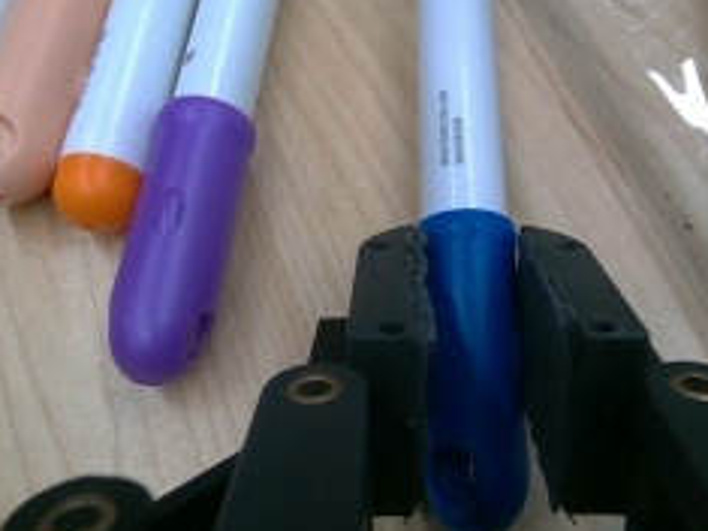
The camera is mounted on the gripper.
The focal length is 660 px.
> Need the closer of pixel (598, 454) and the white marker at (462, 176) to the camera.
pixel (598, 454)
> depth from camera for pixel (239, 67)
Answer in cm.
12 cm
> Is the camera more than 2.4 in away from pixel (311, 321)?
yes
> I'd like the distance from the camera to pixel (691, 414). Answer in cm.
6 cm
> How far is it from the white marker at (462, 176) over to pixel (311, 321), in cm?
4 cm
